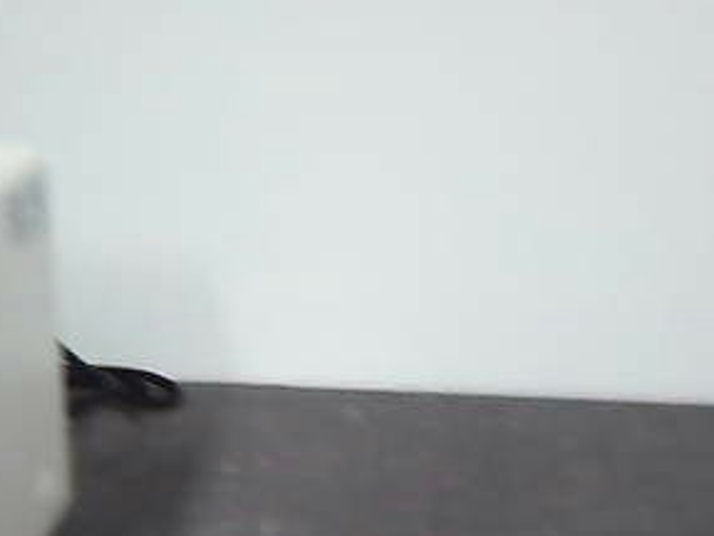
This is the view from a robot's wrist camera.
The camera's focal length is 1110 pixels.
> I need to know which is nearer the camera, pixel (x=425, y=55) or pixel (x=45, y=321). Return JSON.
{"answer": "pixel (x=45, y=321)"}
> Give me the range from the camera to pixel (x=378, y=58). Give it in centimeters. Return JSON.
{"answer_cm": 67.3}
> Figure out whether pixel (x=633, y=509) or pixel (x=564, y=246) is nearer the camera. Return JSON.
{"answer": "pixel (x=633, y=509)"}
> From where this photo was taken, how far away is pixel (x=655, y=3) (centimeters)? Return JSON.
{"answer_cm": 66.1}
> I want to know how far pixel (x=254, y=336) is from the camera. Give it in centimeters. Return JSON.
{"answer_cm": 72.8}
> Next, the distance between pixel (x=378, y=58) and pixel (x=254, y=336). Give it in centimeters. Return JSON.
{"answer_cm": 19.3}
